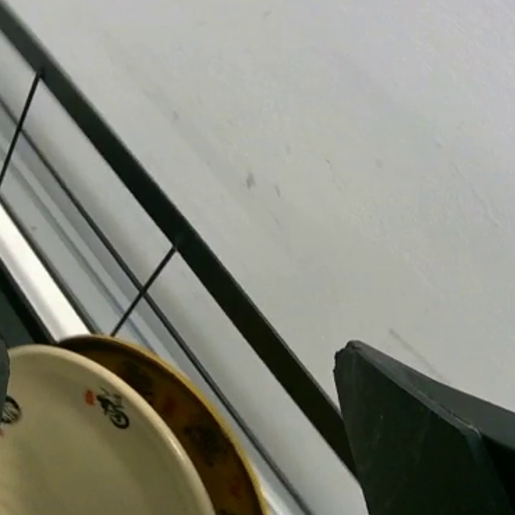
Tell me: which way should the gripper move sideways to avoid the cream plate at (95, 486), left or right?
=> Right.
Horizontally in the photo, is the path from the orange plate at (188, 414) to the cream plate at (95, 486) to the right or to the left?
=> Left.
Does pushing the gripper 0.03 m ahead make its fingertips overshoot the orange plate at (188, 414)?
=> Yes.
